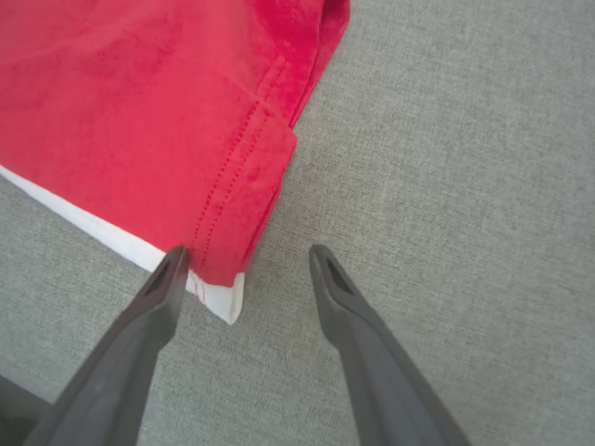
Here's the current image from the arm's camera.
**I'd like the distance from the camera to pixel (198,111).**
approximately 11.3 centimetres

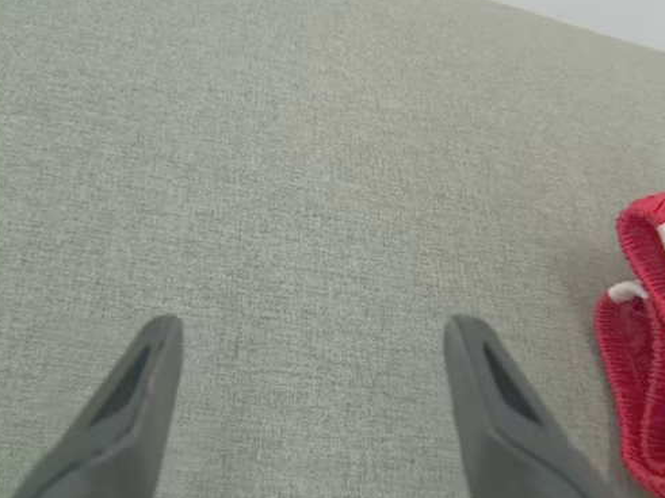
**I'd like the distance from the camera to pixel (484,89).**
approximately 35.3 centimetres

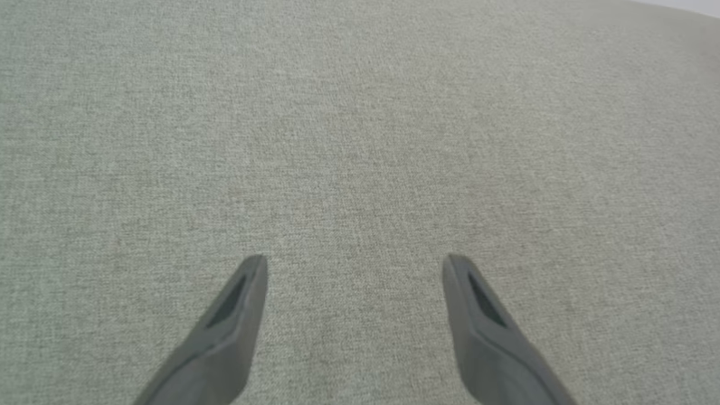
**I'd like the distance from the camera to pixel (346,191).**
approximately 20.5 centimetres

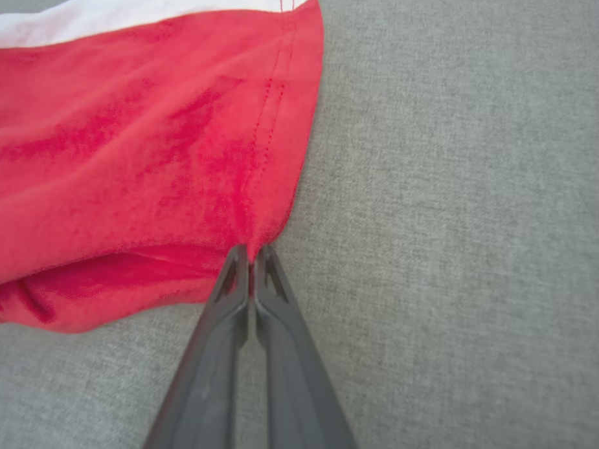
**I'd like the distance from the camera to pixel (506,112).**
approximately 12.7 centimetres

